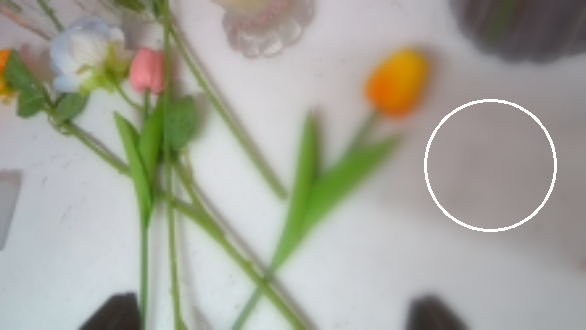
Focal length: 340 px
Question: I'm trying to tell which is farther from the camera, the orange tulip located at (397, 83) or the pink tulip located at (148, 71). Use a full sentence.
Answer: Between the orange tulip located at (397, 83) and the pink tulip located at (148, 71), the greater distance from the camera belongs to the pink tulip.

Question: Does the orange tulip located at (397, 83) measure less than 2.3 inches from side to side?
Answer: Yes.

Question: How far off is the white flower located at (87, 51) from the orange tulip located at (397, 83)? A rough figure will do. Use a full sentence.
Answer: In the real scene, the orange tulip located at (397, 83) and the white flower located at (87, 51) are separated by 12 inches, point to point.

